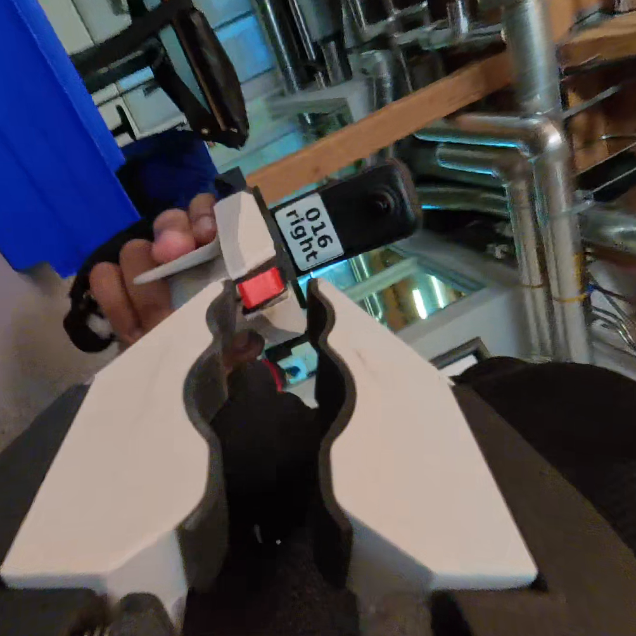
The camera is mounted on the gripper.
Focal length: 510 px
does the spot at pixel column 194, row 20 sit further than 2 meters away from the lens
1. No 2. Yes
1. No

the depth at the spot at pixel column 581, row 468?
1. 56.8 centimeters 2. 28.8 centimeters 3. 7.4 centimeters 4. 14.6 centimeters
2. 28.8 centimeters

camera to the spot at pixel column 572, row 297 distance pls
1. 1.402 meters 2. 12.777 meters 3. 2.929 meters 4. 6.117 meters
3. 2.929 meters

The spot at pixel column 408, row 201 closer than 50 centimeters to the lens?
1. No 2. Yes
2. Yes

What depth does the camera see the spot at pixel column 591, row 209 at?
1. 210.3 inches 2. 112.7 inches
2. 112.7 inches

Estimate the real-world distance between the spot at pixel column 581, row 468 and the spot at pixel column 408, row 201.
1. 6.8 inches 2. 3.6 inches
1. 6.8 inches

